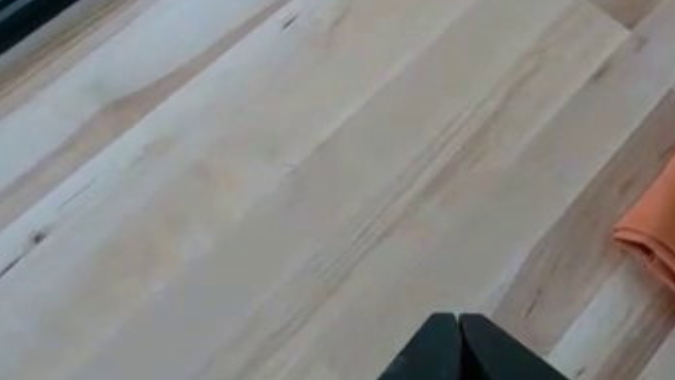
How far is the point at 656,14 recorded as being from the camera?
428mm

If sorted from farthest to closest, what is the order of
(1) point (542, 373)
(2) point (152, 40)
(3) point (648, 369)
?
(2) point (152, 40), (3) point (648, 369), (1) point (542, 373)

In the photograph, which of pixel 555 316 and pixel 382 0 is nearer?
pixel 555 316

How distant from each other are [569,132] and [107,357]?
0.297 meters

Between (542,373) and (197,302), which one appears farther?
(197,302)

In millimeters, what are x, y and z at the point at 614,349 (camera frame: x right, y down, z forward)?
(154, 88, 333)

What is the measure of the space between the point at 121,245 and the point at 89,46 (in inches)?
5.35

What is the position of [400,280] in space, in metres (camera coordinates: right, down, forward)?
(0.036, 0.051, 0.354)

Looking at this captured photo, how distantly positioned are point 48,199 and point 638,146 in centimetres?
35.3

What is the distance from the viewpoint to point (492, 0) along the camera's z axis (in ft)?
1.423

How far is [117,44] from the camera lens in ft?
1.389

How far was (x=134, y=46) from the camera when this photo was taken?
1.386 ft

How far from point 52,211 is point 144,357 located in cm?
10.2

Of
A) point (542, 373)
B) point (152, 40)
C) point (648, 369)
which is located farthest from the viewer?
point (152, 40)

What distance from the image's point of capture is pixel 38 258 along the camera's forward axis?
1.200 ft

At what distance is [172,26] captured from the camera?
428 millimetres

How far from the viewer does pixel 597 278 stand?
35.0 centimetres

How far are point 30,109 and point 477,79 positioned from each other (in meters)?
0.272

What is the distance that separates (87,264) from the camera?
363mm

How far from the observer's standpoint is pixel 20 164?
39.0 cm

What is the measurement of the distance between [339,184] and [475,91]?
108mm

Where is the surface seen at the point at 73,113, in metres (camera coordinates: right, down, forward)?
(-0.156, -0.045, 0.403)

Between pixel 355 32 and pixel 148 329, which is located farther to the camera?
pixel 355 32
